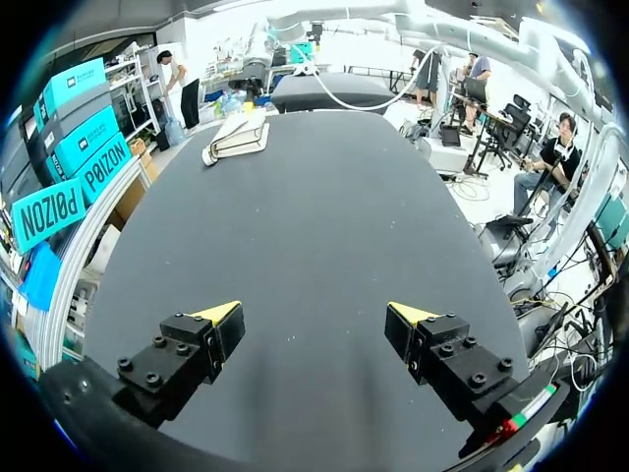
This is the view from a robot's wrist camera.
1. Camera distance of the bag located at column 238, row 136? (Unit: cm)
~45.9 cm
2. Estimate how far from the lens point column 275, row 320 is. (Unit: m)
~0.217 m
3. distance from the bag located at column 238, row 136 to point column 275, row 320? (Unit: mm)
~446 mm
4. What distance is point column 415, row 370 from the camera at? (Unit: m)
~0.071 m
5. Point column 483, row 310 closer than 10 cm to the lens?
No
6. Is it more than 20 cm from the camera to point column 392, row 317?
No
